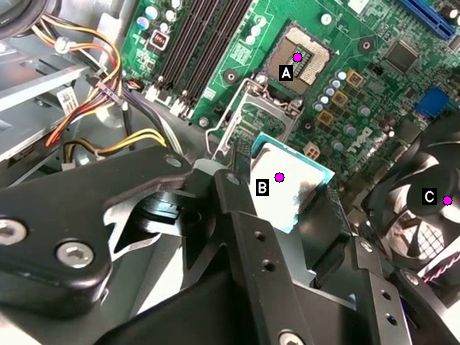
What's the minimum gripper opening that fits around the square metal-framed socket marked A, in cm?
roughly 3.8cm

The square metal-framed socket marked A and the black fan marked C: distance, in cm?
roughly 14.9cm

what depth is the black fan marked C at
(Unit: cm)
roughly 19.5cm

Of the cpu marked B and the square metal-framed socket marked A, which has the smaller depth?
the cpu

